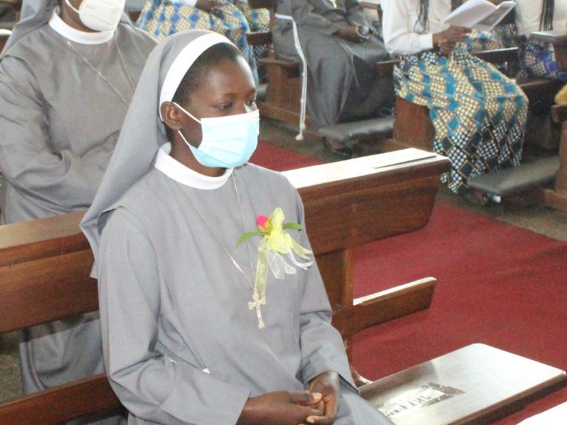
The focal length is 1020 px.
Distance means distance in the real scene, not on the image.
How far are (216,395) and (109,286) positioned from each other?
0.93ft

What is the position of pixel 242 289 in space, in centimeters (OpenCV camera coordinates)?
(-8, 15, 203)

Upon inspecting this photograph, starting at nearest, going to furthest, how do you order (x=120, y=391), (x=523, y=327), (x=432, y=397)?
1. (x=120, y=391)
2. (x=432, y=397)
3. (x=523, y=327)

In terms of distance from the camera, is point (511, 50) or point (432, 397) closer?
point (432, 397)

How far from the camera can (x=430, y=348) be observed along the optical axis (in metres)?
3.74

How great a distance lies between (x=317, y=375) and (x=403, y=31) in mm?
3742

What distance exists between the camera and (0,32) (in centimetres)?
439

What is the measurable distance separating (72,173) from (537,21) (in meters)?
4.09

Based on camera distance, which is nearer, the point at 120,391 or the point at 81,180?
the point at 120,391

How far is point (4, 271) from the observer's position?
6.45ft

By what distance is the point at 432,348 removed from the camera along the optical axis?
3739 millimetres

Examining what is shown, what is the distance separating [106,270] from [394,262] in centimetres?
272

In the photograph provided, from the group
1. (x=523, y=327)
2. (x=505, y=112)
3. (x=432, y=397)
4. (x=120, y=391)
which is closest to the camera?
(x=120, y=391)

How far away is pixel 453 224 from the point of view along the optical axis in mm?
5040

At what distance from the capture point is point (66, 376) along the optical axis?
2780mm

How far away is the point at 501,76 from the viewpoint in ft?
18.3

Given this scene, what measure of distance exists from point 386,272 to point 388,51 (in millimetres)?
2334

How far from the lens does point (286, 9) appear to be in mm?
6589

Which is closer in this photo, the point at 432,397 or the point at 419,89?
the point at 432,397

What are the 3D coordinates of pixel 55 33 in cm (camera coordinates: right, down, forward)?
(-67, -53, 295)

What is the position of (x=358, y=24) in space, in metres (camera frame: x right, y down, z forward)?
(0.47, -1.20, 6.60)

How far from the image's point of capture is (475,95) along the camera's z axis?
211 inches

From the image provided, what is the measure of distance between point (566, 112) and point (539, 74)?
94cm
